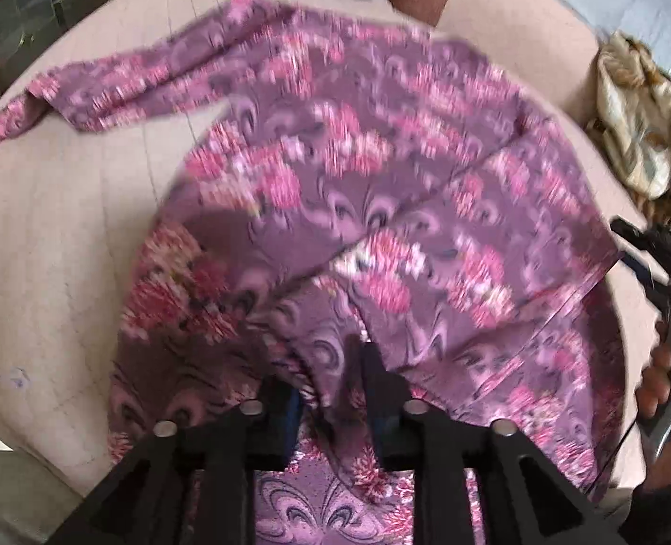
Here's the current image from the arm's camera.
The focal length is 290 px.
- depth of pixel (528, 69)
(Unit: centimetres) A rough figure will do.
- 36 centimeters.
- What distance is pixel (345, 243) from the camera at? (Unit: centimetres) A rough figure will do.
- 14 centimeters.
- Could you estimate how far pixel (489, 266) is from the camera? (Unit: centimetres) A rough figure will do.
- 16 centimeters.
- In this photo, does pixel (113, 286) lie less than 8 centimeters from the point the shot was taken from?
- No.
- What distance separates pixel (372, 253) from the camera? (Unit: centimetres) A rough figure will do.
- 14 centimeters.
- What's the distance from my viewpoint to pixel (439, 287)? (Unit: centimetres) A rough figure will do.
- 14 centimeters.
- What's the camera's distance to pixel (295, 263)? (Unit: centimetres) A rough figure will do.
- 14 centimeters.
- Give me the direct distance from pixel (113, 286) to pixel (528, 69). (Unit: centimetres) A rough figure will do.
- 66 centimeters.
